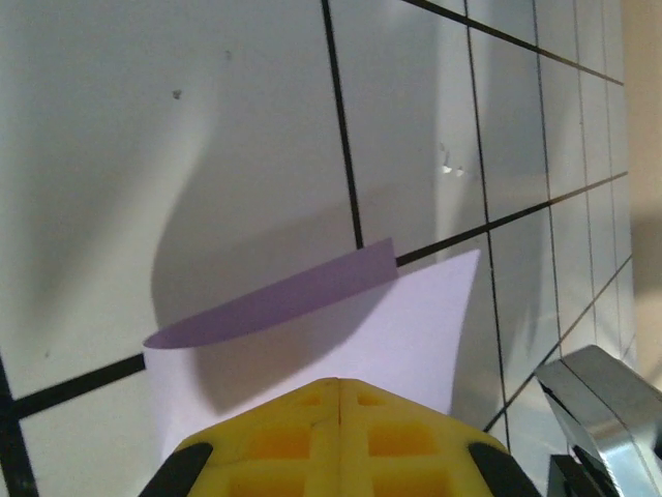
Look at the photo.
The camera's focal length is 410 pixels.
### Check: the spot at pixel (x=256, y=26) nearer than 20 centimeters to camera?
Yes.

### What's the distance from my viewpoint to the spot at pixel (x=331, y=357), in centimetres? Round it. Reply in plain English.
By my estimate, the spot at pixel (x=331, y=357) is 13 centimeters from the camera.

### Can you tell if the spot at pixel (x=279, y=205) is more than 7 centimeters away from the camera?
Yes.

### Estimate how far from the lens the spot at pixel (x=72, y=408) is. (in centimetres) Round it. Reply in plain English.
Seen from the camera, the spot at pixel (x=72, y=408) lies at a depth of 8 centimeters.

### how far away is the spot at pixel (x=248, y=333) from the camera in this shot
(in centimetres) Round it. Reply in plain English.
The camera's distance to the spot at pixel (x=248, y=333) comes out to 11 centimeters.

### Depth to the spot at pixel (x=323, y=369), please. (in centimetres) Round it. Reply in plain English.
Seen from the camera, the spot at pixel (x=323, y=369) lies at a depth of 13 centimeters.

